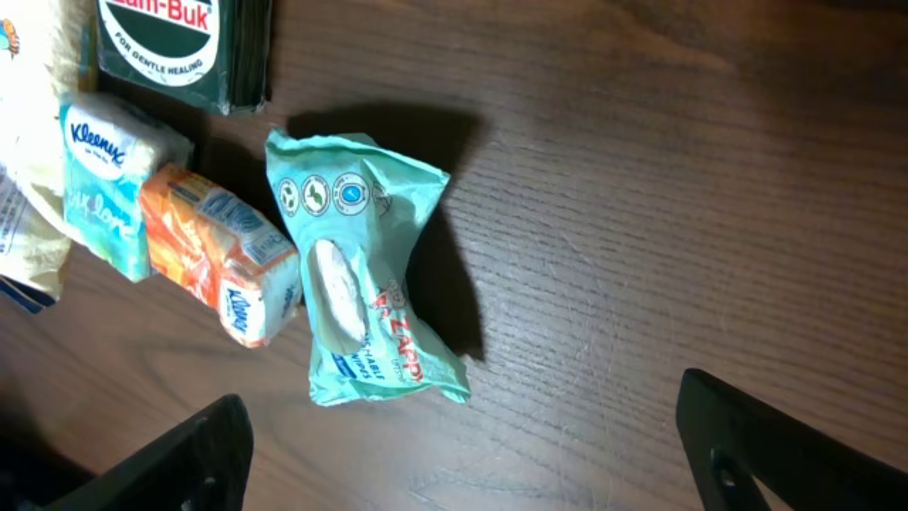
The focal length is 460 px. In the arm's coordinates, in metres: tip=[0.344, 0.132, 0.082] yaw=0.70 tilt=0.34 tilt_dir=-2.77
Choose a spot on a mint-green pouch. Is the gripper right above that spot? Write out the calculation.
Mint-green pouch: at (358, 193)
Spot straight below the gripper: (529, 271)
Offset right in the image ≈ -0.053 m
Offset up in the image ≈ 0.033 m
Image right, in the arm's axes = (cos(yaw), sin(yaw)) = (cos(0.70), sin(0.70)) = (0.765, 0.644)
Image up, in the arm's axes = (-sin(yaw), cos(yaw)) = (-0.644, 0.765)
Move = offset right × image right + offset up × image up = -0.053 × (0.765, 0.644) + 0.033 × (-0.644, 0.765) = (-0.062, -0.009) m
Goal = tip + move = (0.344, 0.132) + (-0.062, -0.009) = (0.282, 0.123) m
Length of the move = √((-0.062)² + (-0.009)²) = 0.063 m
Lined up (within 0.02 m)? 0.063 ≥ 0.02, so no
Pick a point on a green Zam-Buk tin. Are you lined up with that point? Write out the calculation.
Green Zam-Buk tin: at (185, 47)
Spot straight below the gripper: (529, 271)
Offset right in the image ≈ -0.125 m
Offset up in the image ≈ 0.082 m
Image right, in the arm's axes = (cos(yaw), sin(yaw)) = (cos(0.70), sin(0.70)) = (0.765, 0.644)
Image up, in the arm's axes = (-sin(yaw), cos(yaw)) = (-0.644, 0.765)
Move = offset right × image right + offset up × image up = -0.125 × (0.765, 0.644) + 0.082 × (-0.644, 0.765) = (-0.148, -0.018) m
Goal = tip + move = (0.344, 0.132) + (-0.148, -0.018) = (0.196, 0.114) m
Length of the move = √((-0.148)² + (-0.018)²) = 0.149 m
Lined up (within 0.02 m)? 0.149 ≥ 0.02, so no
